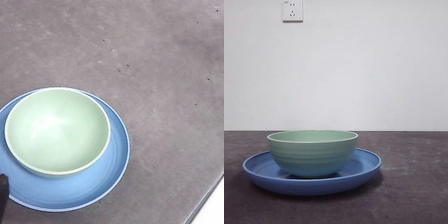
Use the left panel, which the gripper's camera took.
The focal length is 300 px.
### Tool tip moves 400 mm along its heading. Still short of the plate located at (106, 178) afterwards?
No.

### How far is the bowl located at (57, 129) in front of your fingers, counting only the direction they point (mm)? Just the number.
312

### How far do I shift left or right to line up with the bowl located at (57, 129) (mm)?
98 left

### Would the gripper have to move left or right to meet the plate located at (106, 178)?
left

